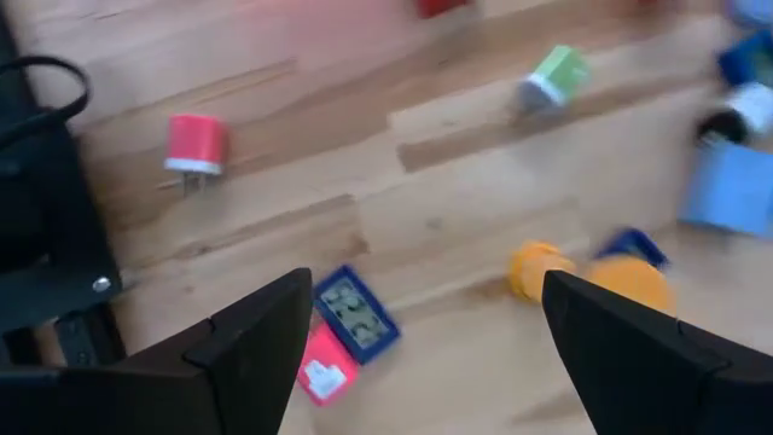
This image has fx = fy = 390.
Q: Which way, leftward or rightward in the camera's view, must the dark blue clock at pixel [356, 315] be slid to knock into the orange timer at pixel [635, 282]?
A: Rightward.
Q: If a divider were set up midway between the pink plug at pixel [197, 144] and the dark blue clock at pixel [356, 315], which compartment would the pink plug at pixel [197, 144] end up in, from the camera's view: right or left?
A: Left.
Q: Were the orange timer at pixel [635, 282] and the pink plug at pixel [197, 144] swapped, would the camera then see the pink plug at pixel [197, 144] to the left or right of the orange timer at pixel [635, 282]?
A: Right.
